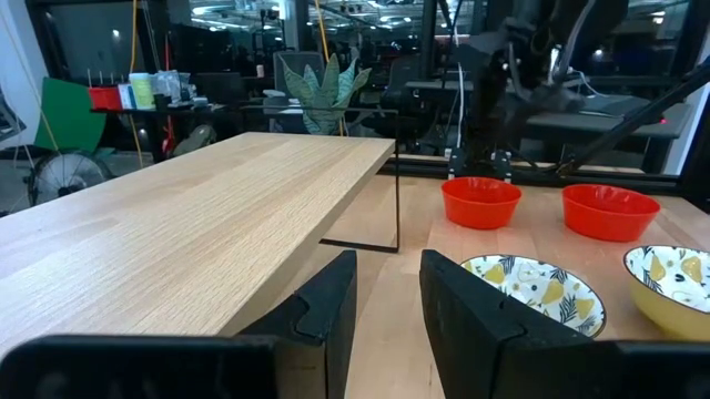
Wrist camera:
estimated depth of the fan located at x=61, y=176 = 2520 millimetres
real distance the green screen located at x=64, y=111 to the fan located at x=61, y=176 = 725 millimetres
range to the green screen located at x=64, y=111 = 2887 millimetres
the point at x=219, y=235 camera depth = 209 millimetres
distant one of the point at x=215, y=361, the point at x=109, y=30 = The point at x=109, y=30
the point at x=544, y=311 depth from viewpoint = 336 millimetres
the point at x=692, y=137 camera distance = 626 millimetres
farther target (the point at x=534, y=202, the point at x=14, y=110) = The point at x=14, y=110
